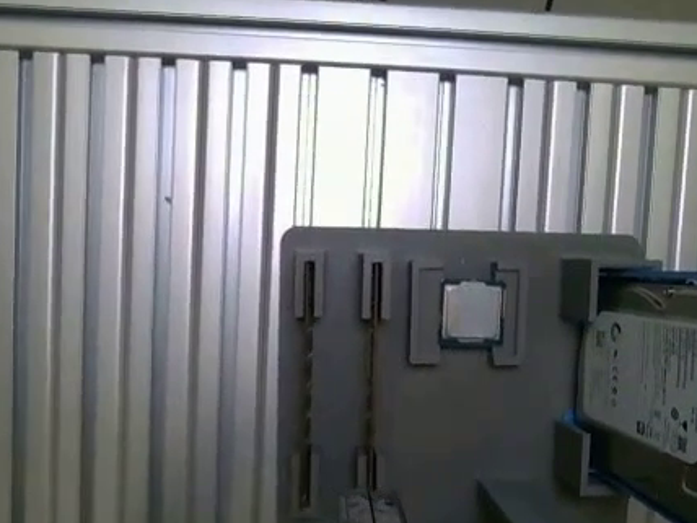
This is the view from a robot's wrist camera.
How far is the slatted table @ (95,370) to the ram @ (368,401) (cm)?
Somewhere around 15.7 cm.

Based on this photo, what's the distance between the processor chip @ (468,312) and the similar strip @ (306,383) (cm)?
Around 9.8 cm.

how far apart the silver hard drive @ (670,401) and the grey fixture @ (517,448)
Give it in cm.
Best guess: 10.8 cm.

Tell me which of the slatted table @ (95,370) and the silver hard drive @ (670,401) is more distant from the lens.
The more distant is the slatted table.

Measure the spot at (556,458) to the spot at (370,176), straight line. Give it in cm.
Just about 19.3 cm.

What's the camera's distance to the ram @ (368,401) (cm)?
36.3 cm from the camera.

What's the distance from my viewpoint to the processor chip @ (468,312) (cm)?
It's 35.7 cm away.

